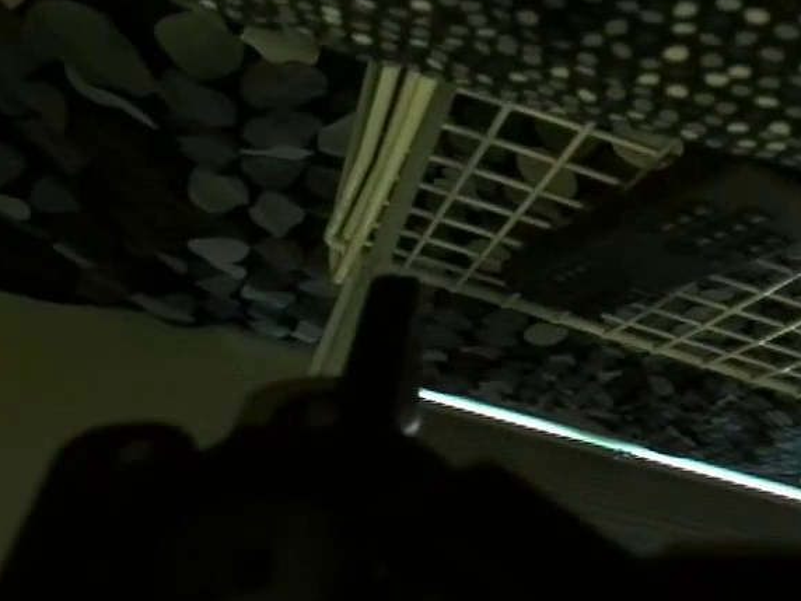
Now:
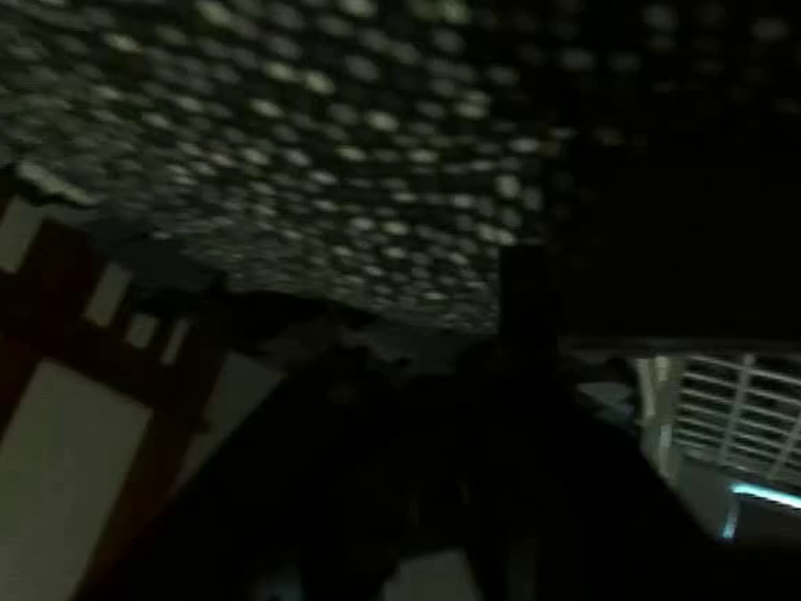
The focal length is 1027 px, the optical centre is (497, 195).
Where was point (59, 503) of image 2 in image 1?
out of view
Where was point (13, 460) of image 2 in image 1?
out of view
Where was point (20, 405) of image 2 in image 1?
out of view
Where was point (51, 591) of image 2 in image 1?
out of view
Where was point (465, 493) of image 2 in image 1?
on the gripper
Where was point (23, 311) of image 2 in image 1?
out of view
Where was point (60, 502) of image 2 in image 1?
out of view
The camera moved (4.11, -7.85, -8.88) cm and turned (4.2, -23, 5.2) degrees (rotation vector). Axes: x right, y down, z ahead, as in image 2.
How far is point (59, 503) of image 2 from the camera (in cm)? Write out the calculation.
Same point in image 1: out of view, so can't triangulate
Depth by eye ~ 141.7 cm
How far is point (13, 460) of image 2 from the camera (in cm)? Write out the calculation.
Same point in image 1: out of view, so can't triangulate
Depth by eye ~ 133.9 cm
